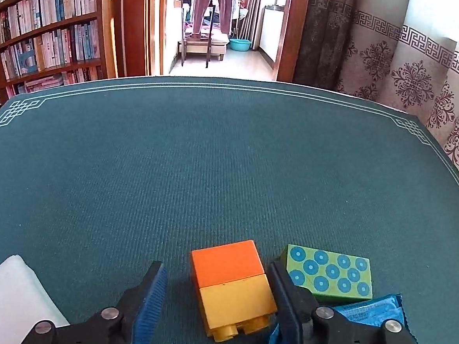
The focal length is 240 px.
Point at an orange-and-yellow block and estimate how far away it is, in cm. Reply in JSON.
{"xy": [233, 289], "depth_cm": 10.2}
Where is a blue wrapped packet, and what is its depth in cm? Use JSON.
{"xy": [370, 314], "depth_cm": 10.4}
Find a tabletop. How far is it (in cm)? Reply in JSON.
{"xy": [179, 171], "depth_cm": 18.8}
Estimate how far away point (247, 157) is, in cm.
20.6
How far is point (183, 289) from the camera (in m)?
0.131
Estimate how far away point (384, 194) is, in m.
0.196
